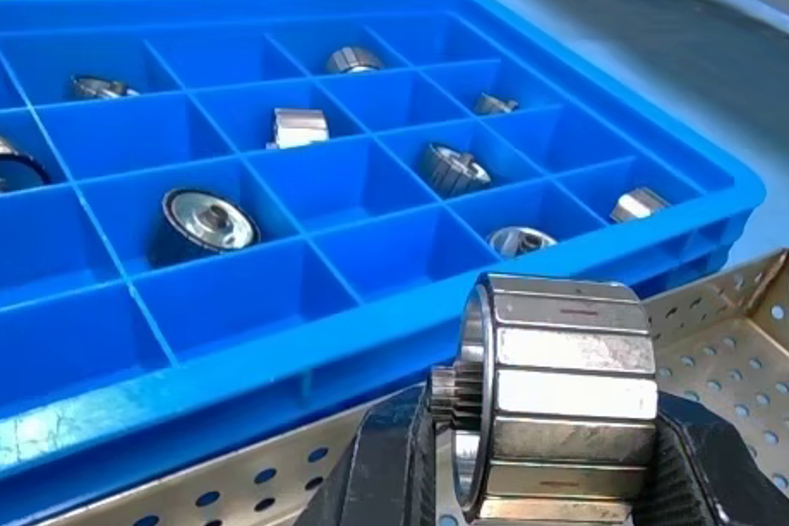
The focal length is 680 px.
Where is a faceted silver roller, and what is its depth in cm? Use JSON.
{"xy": [561, 396], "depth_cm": 8.6}
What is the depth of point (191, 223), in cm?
22.4
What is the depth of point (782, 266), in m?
0.283
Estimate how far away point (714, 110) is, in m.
0.466
